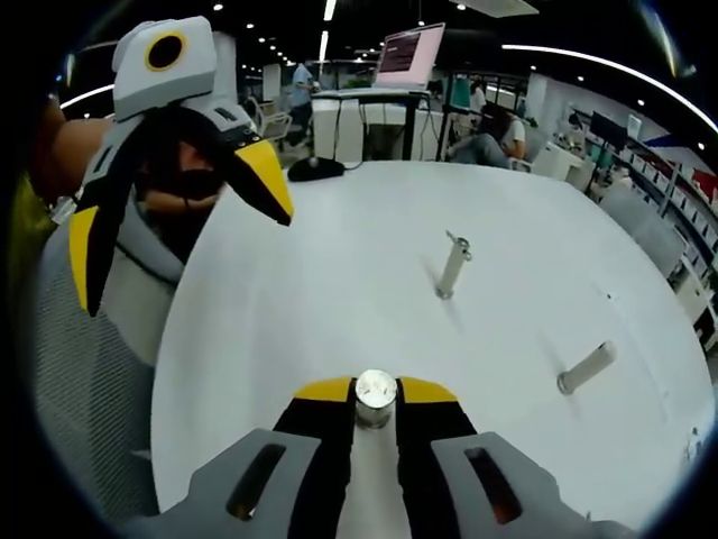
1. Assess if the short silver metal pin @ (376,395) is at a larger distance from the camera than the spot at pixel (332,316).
no
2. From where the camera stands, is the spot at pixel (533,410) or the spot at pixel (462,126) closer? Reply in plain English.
In the comparison between the spot at pixel (533,410) and the spot at pixel (462,126), the closer to the camera is the spot at pixel (533,410).
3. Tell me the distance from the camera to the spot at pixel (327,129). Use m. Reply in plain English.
The distance from the camera to the spot at pixel (327,129) is 1.705 m.
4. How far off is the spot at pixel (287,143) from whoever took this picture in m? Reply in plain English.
From where the picture was taken, the spot at pixel (287,143) is about 2.780 m away.
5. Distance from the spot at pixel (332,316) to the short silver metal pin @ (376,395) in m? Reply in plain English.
Measured in 3D, the distance from the short silver metal pin @ (376,395) to the spot at pixel (332,316) is 0.113 m.
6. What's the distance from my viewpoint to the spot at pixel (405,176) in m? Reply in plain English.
The camera is separated from the spot at pixel (405,176) by 0.446 m.
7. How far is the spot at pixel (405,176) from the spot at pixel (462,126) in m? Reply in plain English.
Straight-line distance, the spot at pixel (405,176) to the spot at pixel (462,126): 1.903 m.
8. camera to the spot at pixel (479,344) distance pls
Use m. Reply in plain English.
The distance between the lens and the spot at pixel (479,344) is 0.187 m.
